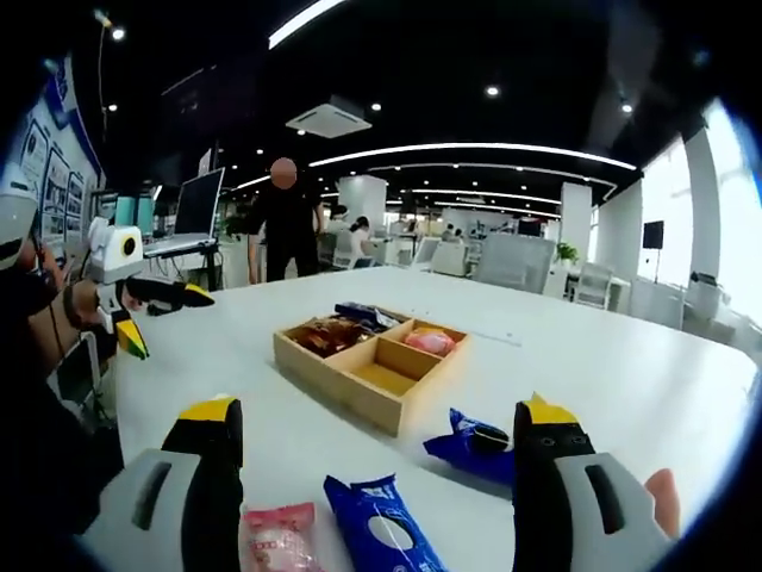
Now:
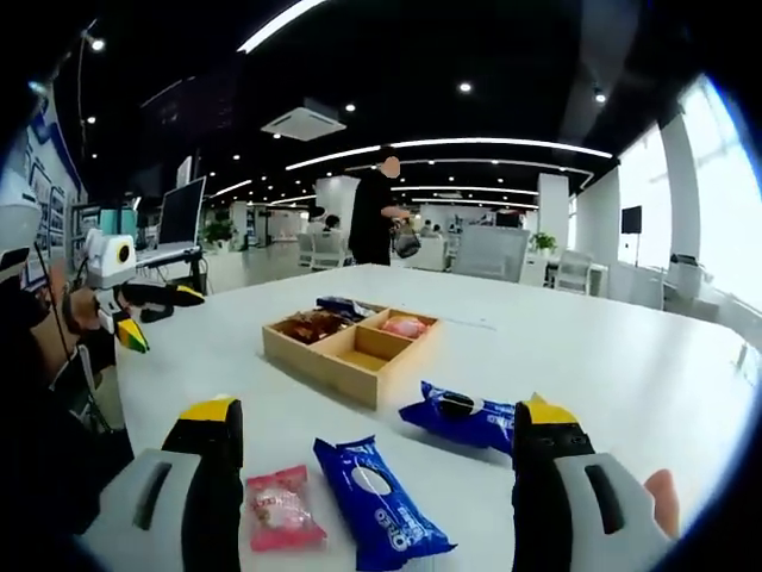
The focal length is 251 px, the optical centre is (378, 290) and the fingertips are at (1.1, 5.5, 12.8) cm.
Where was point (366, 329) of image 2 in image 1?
[388, 341]
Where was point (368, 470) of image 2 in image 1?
[388, 520]
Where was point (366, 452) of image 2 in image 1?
[385, 496]
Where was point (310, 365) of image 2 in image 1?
[325, 380]
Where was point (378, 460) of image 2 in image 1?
[399, 506]
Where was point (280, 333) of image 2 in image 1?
[293, 341]
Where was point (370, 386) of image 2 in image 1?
[393, 413]
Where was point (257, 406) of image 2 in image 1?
[264, 424]
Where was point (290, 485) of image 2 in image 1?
[295, 526]
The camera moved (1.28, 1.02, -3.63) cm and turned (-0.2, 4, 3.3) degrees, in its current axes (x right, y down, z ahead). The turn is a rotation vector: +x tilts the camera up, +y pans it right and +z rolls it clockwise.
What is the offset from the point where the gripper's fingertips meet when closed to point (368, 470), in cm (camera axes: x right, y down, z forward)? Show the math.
In image 1: (388, 520)
Lens distortion: too large to triangulate
Estimated depth ~ 13.4 cm
Right of the camera ~ -0.7 cm
Down from the camera ~ 11.8 cm
From the fingertips = (right, down, depth) - fingertips = (-0.7, 11.8, 13.4) - (1.1, 5.5, 12.8) = (-1.8, 6.3, 0.6) cm
Would the fingertips close on that exact spot? no
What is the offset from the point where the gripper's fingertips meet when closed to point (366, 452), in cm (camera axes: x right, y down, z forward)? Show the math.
In image 1: (385, 496)
Lens distortion: too large to triangulate
Estimated depth ~ 15.2 cm
Right of the camera ~ -0.9 cm
Down from the camera ~ 11.5 cm
From the fingertips = (right, down, depth) - fingertips = (-0.9, 11.5, 15.2) - (1.1, 5.5, 12.8) = (-2.0, 6.0, 2.4) cm
Would the fingertips close on that exact spot? no
